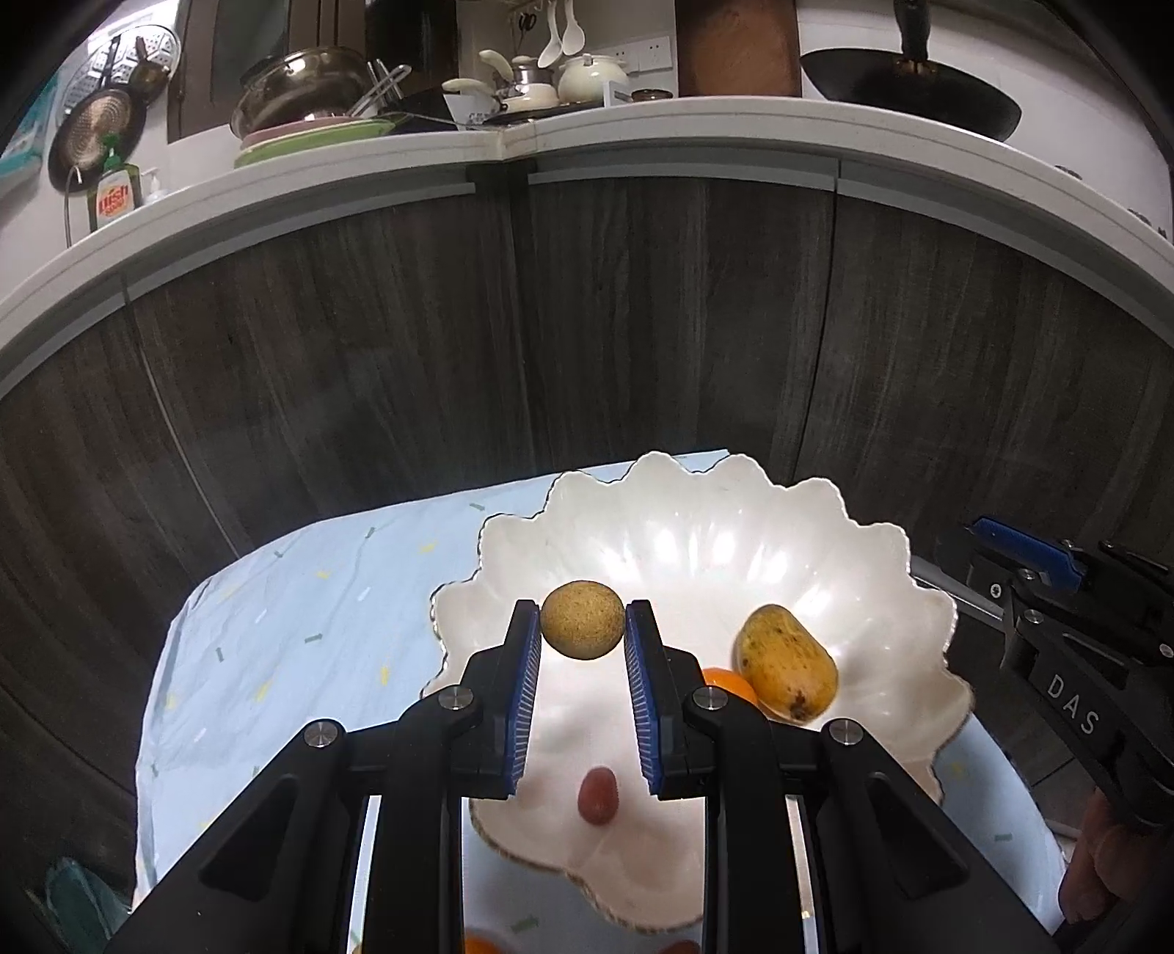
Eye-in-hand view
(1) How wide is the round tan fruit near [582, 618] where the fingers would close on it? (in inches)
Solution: About 0.8 in.
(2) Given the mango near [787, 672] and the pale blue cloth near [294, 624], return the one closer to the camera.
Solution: The mango, I think.
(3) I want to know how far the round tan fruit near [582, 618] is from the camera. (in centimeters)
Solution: 10.7 cm.
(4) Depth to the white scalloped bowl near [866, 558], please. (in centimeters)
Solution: It's roughly 24.6 cm from the lens.
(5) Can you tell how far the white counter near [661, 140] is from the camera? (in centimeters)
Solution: Roughly 30.5 cm from the viewpoint.
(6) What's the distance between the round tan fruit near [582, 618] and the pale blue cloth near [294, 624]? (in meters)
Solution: About 0.284 m apart.
